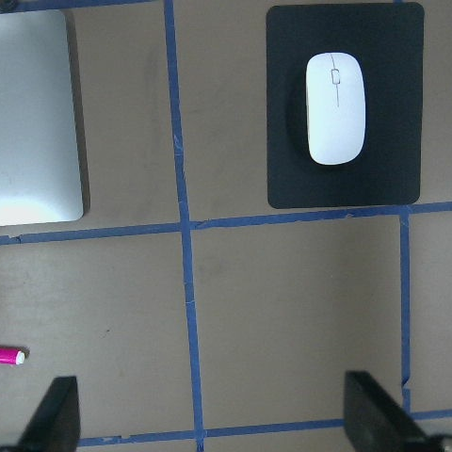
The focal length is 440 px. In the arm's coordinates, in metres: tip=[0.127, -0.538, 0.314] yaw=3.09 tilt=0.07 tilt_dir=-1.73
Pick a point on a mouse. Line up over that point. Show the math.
Mouse: pixel (335, 107)
Spot straight below the gripper: (186, 265)
Gap right in the image ≈ 0.151 m
Gap up in the image ≈ 0.160 m
Image right, in the arm's axes = (cos(yaw), sin(yaw)) = (cos(3.09), sin(3.09)) = (-0.999, 0.052)
Image up, in the arm's axes = (-sin(yaw), cos(yaw)) = (-0.052, -0.999)
Move = gap right * image right + gap up * image up = 0.151 * (-0.999, 0.052) + 0.160 * (-0.052, -0.999) = (-0.159, -0.152) m
Target = tip + move = (0.127, -0.538) + (-0.159, -0.152) = (-0.032, -0.690) m
Length of the move = sqrt((-0.159)^2 + (-0.152)^2) = 0.220 m
Already lined up (within 0.02 m)? 0.220 >= 0.02, so no
